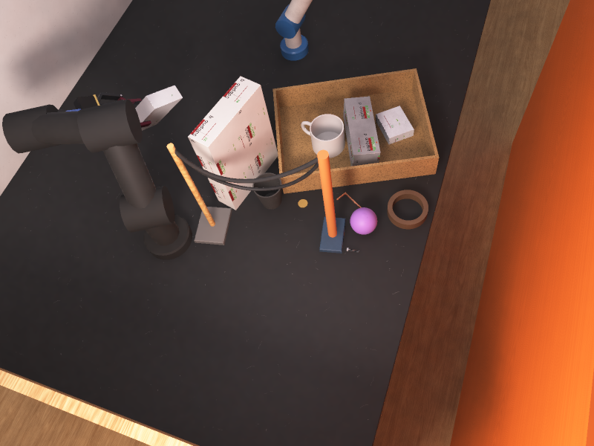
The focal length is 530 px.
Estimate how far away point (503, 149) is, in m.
2.219
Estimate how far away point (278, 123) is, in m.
1.434
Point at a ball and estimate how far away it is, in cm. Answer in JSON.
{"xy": [363, 221], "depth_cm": 126.4}
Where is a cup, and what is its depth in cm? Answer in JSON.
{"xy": [272, 200], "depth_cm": 132.8}
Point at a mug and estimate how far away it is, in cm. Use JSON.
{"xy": [326, 131], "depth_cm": 147.1}
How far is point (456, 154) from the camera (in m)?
2.234
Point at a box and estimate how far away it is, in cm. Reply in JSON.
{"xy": [235, 140], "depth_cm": 123.1}
